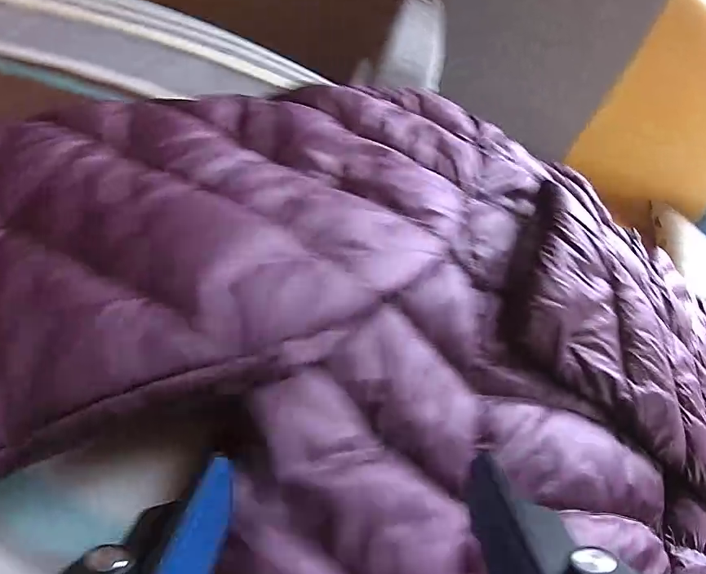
> Measured from the camera, is point (641, 484) farther than point (353, 133)?
Nope.
> Measured from the camera, is point (494, 437) farther than point (314, 484)?
Yep.
> Measured from the camera, is point (583, 272) farther than point (361, 16)?
Nope.
> Quick check: how far is point (314, 484) from point (494, 437)? (Unit: centimetres) Spell it out.
Seven centimetres.
> I need the actual distance from point (641, 484) to point (353, 133), not the on-screen one. (Unit: centimetres) Spell it out.
Twenty centimetres.
